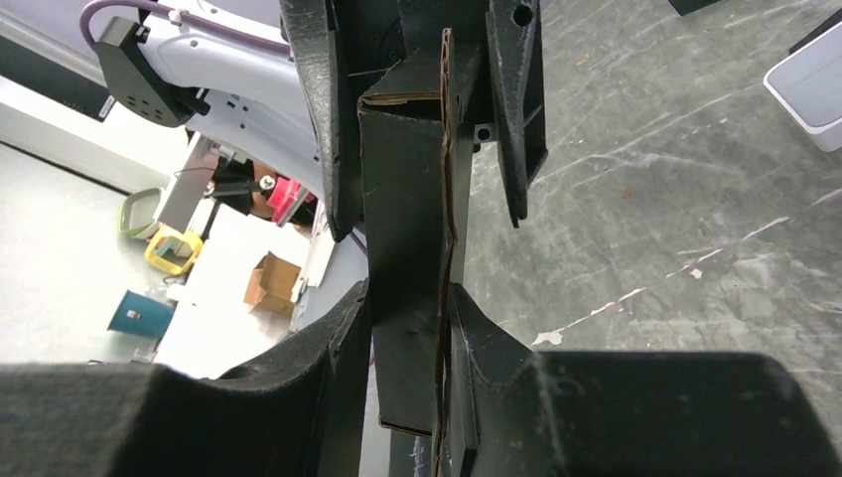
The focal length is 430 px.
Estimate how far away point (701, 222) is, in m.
0.32
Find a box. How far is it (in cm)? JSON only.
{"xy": [276, 272], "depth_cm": 290.0}
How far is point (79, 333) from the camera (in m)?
2.54
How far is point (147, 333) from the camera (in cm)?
261.5
